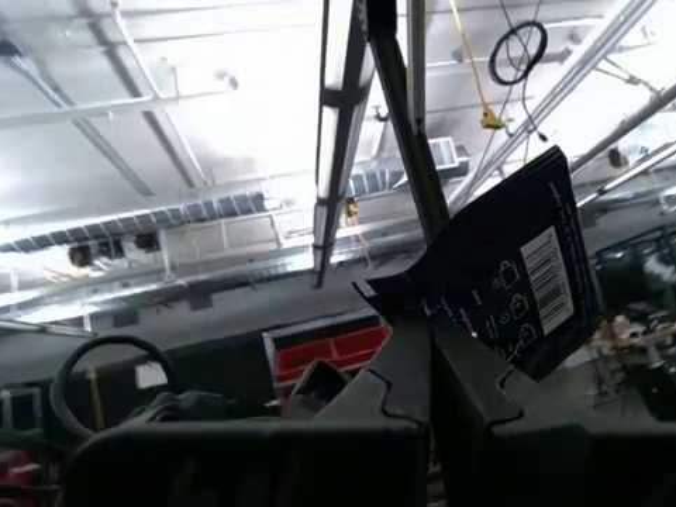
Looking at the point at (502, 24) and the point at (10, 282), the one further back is the point at (10, 282).
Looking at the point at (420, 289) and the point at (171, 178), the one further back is the point at (171, 178).
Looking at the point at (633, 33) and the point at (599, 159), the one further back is the point at (599, 159).
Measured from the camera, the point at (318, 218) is 11.7 feet away.
